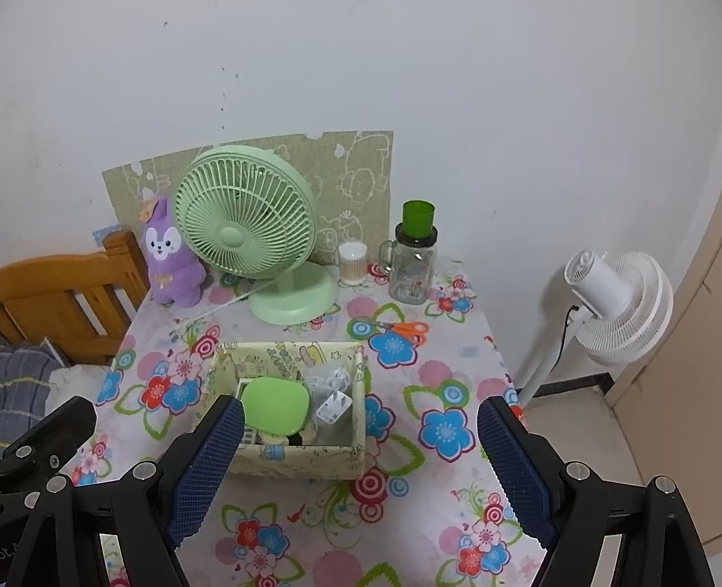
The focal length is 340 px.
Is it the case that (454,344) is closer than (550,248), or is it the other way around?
(454,344)

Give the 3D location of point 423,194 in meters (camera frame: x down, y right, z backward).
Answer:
(-0.197, 0.123, -0.649)

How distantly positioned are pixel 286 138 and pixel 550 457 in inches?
24.02

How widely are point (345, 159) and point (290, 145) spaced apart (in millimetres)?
104

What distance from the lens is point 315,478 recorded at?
0.372 metres

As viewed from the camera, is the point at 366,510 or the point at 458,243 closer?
the point at 366,510

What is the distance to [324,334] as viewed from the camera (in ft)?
1.905

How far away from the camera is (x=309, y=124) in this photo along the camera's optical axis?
0.546 meters

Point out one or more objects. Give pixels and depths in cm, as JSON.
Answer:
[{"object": "box", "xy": [302, 462], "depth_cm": 33.3}]

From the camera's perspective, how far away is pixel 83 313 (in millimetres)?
756

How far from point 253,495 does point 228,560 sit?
9.8 centimetres

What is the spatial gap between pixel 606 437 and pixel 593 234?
0.939m

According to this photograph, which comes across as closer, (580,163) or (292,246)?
(292,246)

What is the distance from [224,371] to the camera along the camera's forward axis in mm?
430

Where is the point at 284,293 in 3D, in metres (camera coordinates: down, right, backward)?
(-0.001, -0.142, -0.628)

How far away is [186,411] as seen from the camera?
458 millimetres

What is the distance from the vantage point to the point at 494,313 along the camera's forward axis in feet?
2.888

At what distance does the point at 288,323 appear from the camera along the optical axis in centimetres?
59.8
